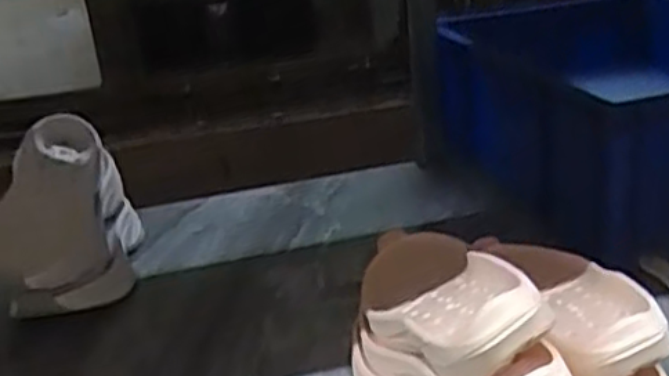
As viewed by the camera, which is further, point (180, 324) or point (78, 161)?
point (78, 161)

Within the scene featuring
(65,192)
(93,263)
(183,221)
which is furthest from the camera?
(183,221)

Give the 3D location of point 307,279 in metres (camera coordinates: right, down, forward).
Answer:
(-0.027, 0.095, 0.880)

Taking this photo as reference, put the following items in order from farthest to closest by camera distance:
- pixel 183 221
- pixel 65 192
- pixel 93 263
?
pixel 183 221 → pixel 65 192 → pixel 93 263

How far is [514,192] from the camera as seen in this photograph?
983 mm

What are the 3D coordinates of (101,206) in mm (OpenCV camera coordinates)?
(-242, 20, 913)

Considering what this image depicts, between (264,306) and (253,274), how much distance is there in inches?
2.79

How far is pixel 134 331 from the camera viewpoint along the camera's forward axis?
821 mm

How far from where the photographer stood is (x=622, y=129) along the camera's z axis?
0.758 metres

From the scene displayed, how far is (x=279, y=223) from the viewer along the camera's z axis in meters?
1.010

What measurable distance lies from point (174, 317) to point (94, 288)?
80mm

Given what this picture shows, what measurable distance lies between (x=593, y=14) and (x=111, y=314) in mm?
812

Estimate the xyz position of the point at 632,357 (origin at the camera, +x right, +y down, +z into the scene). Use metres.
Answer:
(0.189, 0.107, 0.526)

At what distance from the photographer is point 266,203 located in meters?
1.074

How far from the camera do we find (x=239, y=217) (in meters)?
1.047

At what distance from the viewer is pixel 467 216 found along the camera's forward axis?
3.305 ft

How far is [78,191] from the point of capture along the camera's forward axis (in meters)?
0.912

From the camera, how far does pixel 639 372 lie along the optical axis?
556mm

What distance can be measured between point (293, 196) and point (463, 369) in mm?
597

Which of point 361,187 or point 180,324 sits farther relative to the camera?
point 361,187

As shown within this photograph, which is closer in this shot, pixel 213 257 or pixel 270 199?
pixel 213 257

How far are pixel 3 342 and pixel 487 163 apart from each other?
54.9cm

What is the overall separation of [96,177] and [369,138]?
942mm
